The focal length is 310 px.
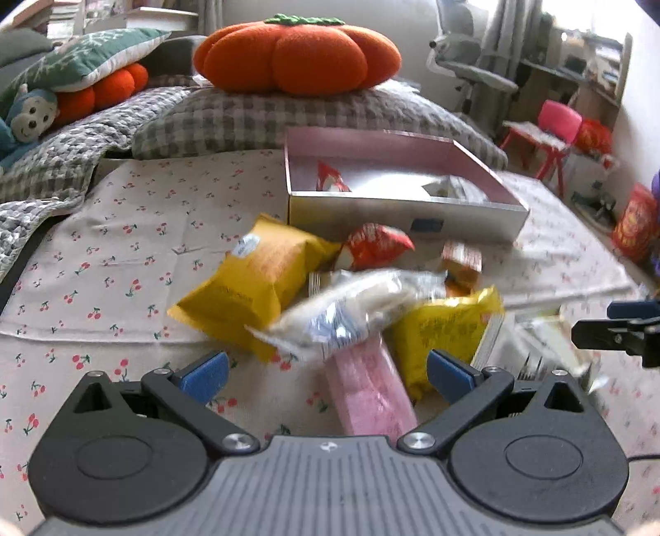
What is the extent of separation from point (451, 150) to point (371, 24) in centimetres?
200.2

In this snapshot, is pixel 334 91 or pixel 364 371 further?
pixel 334 91

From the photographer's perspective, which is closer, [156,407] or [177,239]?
[156,407]

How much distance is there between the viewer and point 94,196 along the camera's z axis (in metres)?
0.296

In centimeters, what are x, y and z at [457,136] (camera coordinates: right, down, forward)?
(22.4, -24.7, 45.2)

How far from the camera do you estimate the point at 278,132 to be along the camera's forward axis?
40.7 centimetres

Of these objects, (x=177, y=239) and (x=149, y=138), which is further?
(x=149, y=138)

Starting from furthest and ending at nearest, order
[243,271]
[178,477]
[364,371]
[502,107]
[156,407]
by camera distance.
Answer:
[502,107] > [243,271] > [364,371] > [156,407] > [178,477]

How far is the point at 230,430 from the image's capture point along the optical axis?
6.4cm

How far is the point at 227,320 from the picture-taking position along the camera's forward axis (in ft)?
0.577

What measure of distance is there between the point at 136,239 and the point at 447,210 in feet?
0.980

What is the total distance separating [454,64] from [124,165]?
1.843m

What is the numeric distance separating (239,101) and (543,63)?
262.1 cm

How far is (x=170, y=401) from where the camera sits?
0.238 feet

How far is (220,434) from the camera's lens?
62 millimetres

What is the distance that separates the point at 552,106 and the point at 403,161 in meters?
1.588

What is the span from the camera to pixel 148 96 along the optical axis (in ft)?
1.697

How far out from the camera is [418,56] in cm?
177.3

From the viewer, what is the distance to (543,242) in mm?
317

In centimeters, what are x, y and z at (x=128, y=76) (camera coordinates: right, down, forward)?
(-46.0, -47.3, 48.1)

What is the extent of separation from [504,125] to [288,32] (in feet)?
4.876

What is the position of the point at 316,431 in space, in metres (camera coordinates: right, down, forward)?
(-0.006, 0.084, 0.156)

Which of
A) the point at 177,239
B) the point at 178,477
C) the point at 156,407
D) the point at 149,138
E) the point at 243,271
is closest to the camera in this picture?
the point at 178,477
